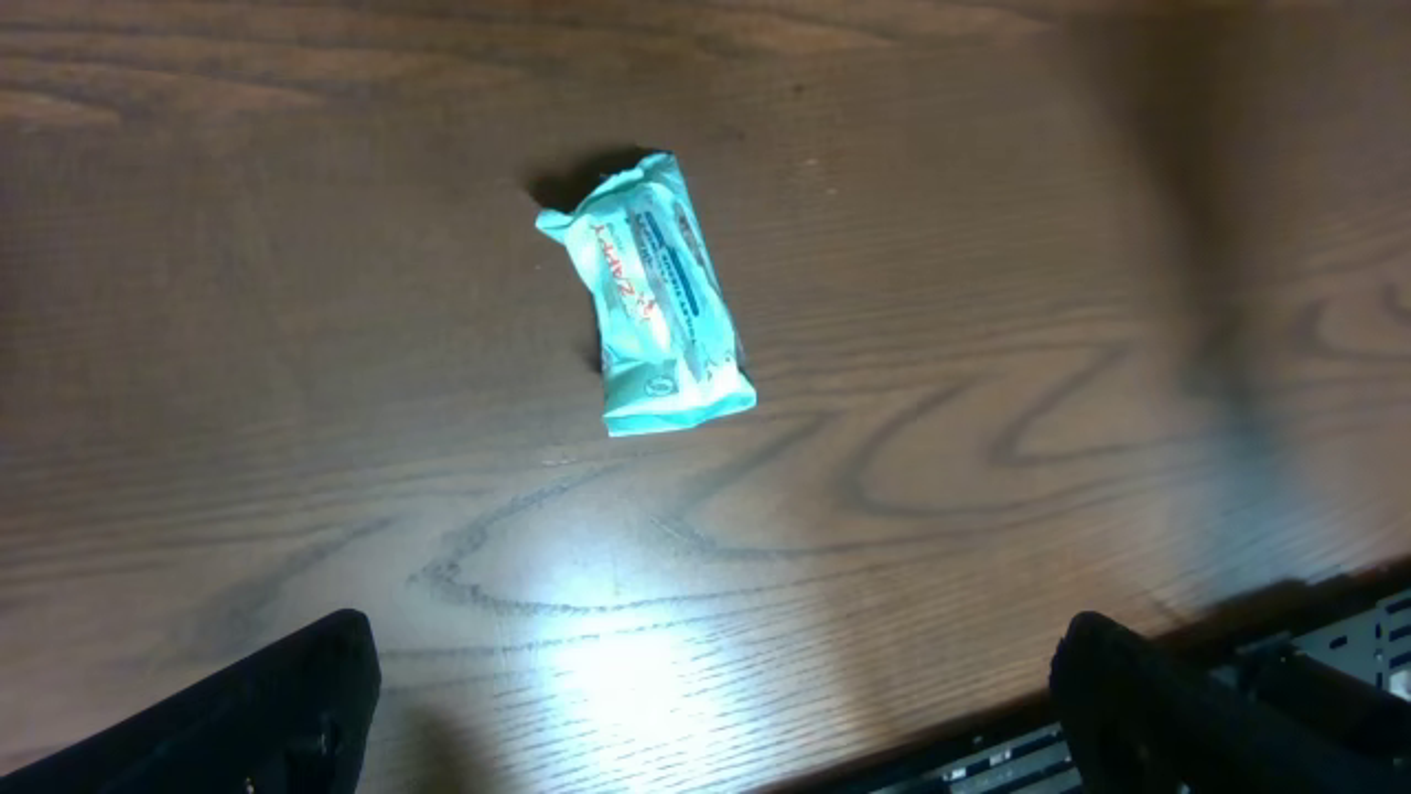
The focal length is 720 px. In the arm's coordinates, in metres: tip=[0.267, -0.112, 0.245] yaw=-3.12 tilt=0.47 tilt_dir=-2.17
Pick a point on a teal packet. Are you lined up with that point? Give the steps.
Teal packet: pixel (647, 296)
Spot straight below the gripper: (556, 425)
Gap right in the image ≈ 0.034 m
Gap up in the image ≈ 0.060 m
Image right, in the arm's axes = (cos(yaw), sin(yaw)) = (cos(-3.12), sin(-3.12)) = (-1.000, -0.022)
Image up, in the arm's axes = (-sin(yaw), cos(yaw)) = (0.022, -1.000)
Move = gap right × image right + gap up × image up = 0.034 × (-1.000, -0.022) + 0.060 × (0.022, -1.000) = (-0.033, -0.061) m
New position = tip + move = (0.267, -0.112) + (-0.033, -0.061) = (0.234, -0.173) m
Distance to move = √((-0.033)² + (-0.061)²) = 0.069 m
Lined up (within 0.02 m)? 0.069 ≥ 0.02, so no
